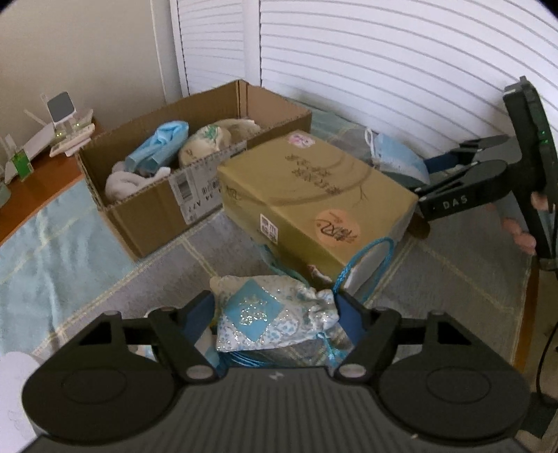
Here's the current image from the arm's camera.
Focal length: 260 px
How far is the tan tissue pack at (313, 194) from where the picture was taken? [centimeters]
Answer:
approximately 17.2 centimeters
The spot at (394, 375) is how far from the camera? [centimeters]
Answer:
approximately 5.5 centimeters
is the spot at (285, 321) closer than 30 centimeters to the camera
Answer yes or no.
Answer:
yes
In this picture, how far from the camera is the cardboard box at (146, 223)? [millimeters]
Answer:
approximately 189 millimeters
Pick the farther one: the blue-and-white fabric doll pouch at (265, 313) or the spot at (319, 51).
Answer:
the spot at (319, 51)
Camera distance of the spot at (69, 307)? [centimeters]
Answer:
approximately 17.6 centimeters
